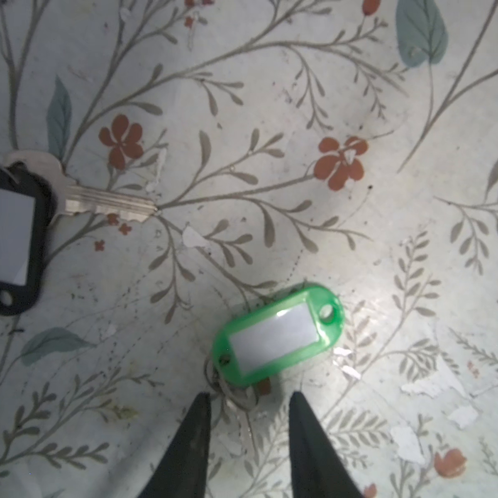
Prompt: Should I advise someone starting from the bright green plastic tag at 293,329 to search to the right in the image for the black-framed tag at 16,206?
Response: no

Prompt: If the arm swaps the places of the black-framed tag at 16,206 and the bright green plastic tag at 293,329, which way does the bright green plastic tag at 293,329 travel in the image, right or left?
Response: left

